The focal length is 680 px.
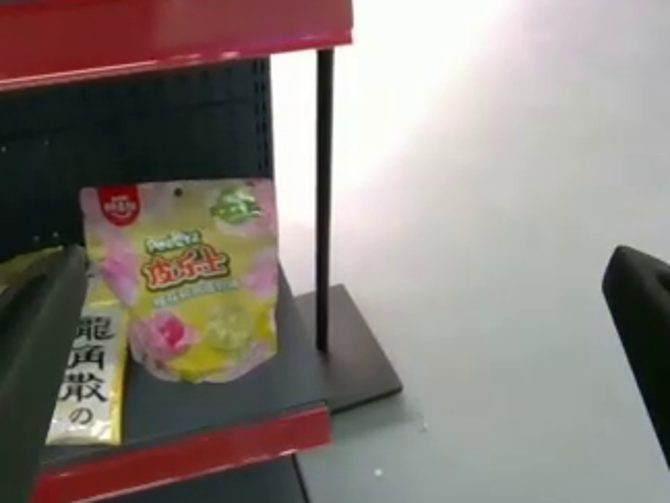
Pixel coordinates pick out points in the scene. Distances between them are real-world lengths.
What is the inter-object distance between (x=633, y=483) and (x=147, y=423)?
0.95 m

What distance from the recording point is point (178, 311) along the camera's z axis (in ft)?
2.05

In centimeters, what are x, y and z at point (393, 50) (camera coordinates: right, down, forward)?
(18.7, -64.4, 227.4)

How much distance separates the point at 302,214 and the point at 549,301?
629 millimetres

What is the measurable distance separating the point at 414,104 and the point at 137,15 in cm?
176.7

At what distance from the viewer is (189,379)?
67.2cm

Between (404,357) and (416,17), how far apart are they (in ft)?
4.89

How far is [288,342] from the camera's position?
71.9cm

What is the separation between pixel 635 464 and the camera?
1.24 metres

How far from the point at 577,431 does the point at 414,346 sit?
1.121 ft

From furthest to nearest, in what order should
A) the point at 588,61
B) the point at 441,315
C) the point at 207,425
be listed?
the point at 588,61, the point at 441,315, the point at 207,425

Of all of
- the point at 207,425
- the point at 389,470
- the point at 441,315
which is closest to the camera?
the point at 207,425

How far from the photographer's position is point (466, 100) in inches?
81.80

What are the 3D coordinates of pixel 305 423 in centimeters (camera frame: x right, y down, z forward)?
(-3.0, 17.1, 66.8)

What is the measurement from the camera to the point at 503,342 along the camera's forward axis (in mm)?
1422

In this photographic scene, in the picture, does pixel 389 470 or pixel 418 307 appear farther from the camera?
pixel 418 307

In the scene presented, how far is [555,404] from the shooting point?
1313mm

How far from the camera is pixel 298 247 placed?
1676 millimetres

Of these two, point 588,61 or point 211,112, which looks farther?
point 588,61

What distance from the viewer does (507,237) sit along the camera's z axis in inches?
67.48

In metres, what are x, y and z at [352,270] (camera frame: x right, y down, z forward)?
(0.039, 0.046, 1.572)

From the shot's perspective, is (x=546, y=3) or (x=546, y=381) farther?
(x=546, y=3)

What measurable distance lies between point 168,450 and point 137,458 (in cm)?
3.0
